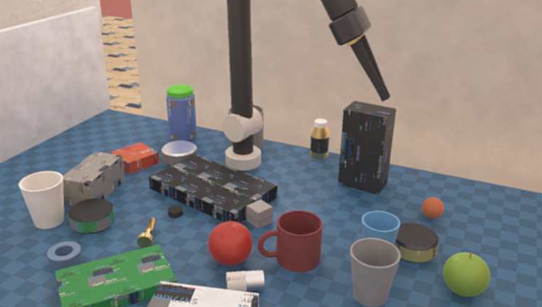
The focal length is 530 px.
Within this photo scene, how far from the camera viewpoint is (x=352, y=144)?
1156 millimetres

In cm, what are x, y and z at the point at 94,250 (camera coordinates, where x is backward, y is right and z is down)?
(-97.8, -32.7, 18.0)

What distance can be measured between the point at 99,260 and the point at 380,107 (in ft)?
2.11

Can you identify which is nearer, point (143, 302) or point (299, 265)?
point (143, 302)

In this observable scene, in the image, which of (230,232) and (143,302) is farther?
(230,232)

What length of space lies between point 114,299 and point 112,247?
17.1 cm

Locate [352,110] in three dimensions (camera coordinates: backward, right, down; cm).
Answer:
(-112.7, 17.3, -9.1)

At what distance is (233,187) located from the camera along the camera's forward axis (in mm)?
1132

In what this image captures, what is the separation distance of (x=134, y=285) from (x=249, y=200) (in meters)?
0.31

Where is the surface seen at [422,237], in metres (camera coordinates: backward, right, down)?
(-0.968, 0.274, 0.153)

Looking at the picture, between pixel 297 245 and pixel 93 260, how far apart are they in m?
0.37

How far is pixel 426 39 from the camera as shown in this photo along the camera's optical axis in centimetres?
133.8

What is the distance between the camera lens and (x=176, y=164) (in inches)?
48.21

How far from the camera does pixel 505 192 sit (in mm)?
1188

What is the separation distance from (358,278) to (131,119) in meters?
0.94

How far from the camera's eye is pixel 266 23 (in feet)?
4.92

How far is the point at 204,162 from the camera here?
4.065 feet

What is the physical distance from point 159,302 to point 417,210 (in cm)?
59.1

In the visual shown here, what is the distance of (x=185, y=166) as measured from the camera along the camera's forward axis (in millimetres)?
1219

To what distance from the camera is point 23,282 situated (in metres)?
0.90
